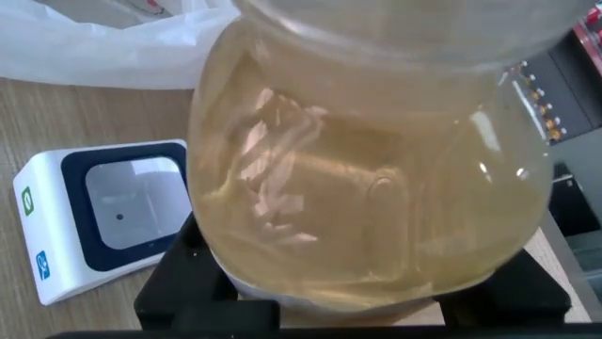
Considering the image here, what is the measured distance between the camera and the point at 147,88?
315mm

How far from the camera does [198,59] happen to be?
0.33m

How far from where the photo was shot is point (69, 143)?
0.786 ft
